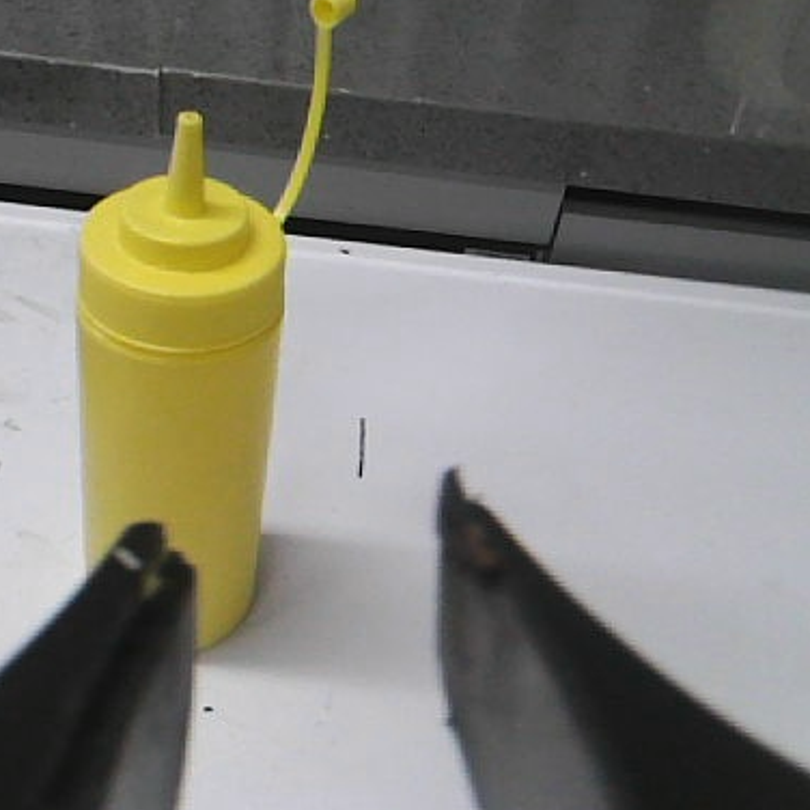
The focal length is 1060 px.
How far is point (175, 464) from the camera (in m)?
0.32
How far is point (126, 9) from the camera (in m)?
0.61
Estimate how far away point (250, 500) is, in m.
0.35
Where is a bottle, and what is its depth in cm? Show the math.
Location: (184, 257)
Edge pixels: (79, 283), (281, 318)
Apparent span = √((281 - 79)² + (318 - 283)²) = 205 px
True span ≈ 5.9 cm
Depth = focal length × true span / apparent span = 1060 × 5.9 / 205 = 30.5 cm
